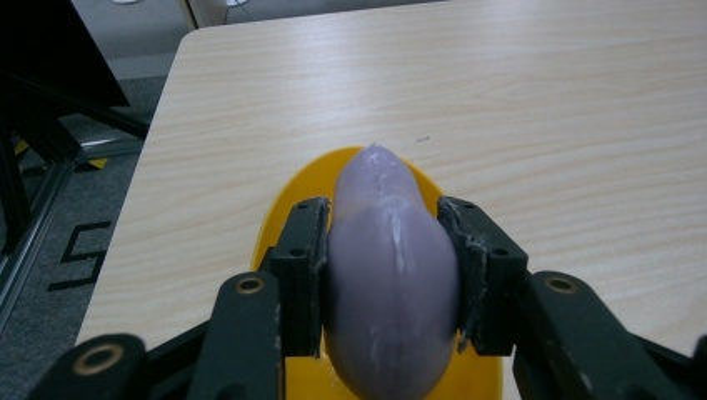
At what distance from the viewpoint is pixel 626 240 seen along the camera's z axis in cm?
18.2

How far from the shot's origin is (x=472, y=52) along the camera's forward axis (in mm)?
309

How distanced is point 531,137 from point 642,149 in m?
0.067

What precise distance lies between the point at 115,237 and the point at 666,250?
0.946ft

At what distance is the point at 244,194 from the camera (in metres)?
0.215

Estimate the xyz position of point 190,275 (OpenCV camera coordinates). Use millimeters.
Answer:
(-81, 39, 181)

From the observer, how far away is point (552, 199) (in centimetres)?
20.2

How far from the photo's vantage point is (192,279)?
7.05 inches

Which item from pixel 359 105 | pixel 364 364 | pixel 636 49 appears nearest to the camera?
pixel 364 364

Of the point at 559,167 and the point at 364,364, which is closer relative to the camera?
the point at 364,364

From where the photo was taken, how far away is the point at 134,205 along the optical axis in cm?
21.3

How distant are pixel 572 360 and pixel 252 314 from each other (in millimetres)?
49

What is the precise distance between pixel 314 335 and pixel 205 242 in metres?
0.136

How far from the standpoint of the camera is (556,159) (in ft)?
0.728

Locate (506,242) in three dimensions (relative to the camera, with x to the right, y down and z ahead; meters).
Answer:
(0.033, 0.009, 0.077)

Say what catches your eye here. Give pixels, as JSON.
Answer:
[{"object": "yellow dish", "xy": [287, 207]}]

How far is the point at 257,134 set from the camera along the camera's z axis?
0.250m

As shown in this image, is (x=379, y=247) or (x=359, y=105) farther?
(x=359, y=105)
